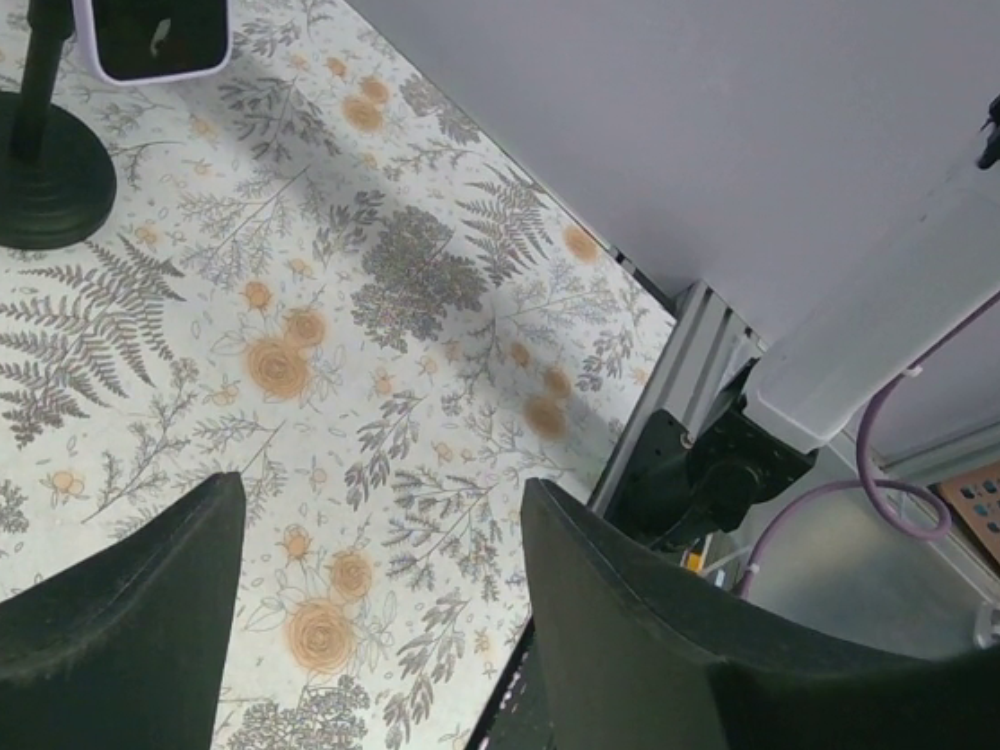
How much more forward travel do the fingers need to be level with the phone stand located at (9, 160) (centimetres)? 31.7 centimetres.
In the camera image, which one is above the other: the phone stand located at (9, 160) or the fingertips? The phone stand located at (9, 160).
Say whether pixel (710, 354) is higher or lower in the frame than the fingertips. Higher.
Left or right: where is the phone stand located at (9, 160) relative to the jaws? Left.
